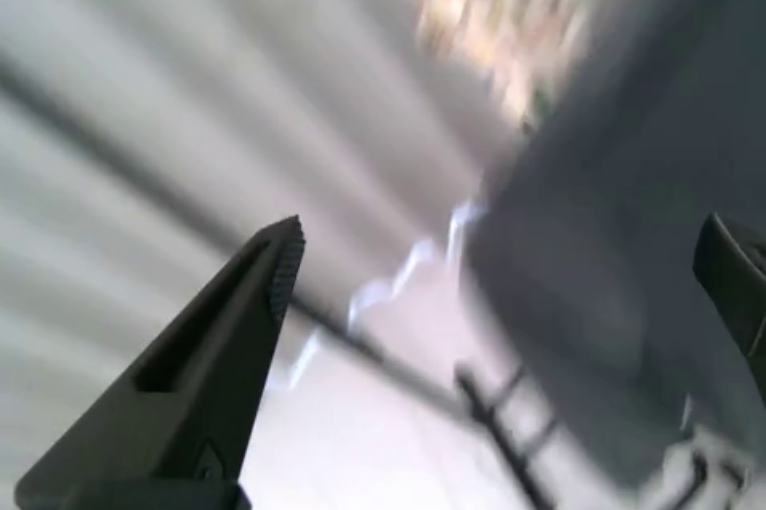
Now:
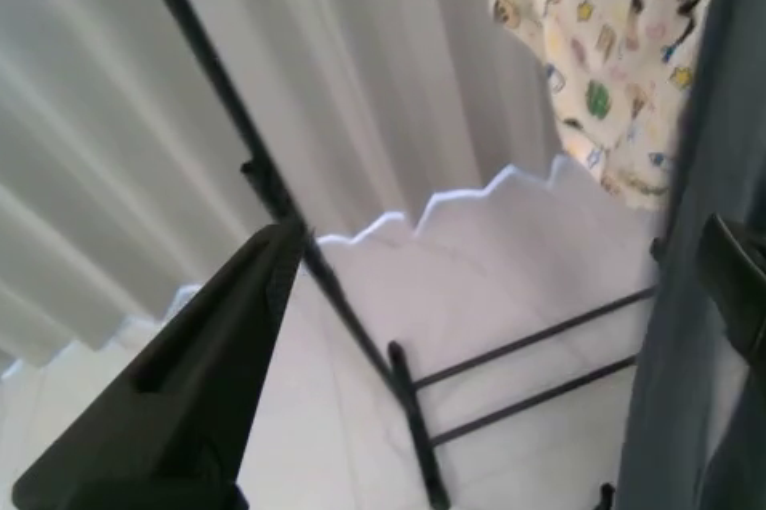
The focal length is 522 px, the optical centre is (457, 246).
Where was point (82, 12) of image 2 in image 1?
[83, 179]
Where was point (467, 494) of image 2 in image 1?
[569, 501]
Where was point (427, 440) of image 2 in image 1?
[516, 459]
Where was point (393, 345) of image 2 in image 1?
[458, 373]
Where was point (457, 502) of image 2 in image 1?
[562, 509]
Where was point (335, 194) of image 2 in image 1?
[361, 251]
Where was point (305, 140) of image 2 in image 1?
[314, 213]
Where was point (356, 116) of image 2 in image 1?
[351, 174]
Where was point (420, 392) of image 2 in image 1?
[496, 413]
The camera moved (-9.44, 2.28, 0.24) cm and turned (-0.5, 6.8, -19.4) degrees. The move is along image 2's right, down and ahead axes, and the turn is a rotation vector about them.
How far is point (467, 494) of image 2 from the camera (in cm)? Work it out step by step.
Same point in image 1: (569, 501)
Lens distortion: small
Without the rotation = (569, 501) rotated by (0.5, -6.8, 19.4) degrees = (418, 505)
Disparity in x = 418 - 467 = -49 px
Pixels from centre = 418 - 457 = -39 px
Depth = (focal length × move right - pixels from centre × move ahead) / disparity = (522 × (-9.44) - (-39) × 0.24) / (-49) = (-4927.68 - (-9.36)) / (-49) = -4918.32 / (-49) = 100.4 cm
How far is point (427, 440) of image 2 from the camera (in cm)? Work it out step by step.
Same point in image 1: (516, 459)
Lens distortion: small
Without the rotation = (516, 459) rotated by (0.5, -6.8, 19.4) degrees = (382, 451)
Disparity in x = 382 - 427 = -45 px
Pixels from centre = 382 - 457 = -75 px
Depth = (focal length × move right - pixels from centre × move ahead) / disparity = (522 × (-9.44) - (-75) × 0.24) / (-45) = (-4927.68 - (-18)) / (-45) = -4909.68 / (-45) = 109.1 cm
